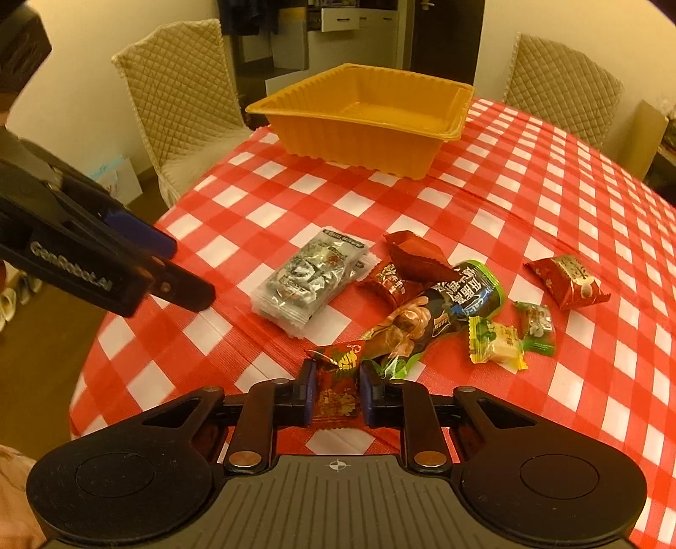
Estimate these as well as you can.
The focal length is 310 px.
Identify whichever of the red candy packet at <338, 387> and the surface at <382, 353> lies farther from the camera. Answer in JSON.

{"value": "surface at <382, 353>"}

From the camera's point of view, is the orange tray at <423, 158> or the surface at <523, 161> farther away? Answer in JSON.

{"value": "surface at <523, 161>"}

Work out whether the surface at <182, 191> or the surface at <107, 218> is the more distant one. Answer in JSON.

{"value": "surface at <182, 191>"}

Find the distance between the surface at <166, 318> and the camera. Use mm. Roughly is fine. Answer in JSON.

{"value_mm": 204}

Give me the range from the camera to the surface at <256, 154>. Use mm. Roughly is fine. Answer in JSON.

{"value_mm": 347}

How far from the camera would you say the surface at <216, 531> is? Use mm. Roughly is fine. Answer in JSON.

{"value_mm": 36}

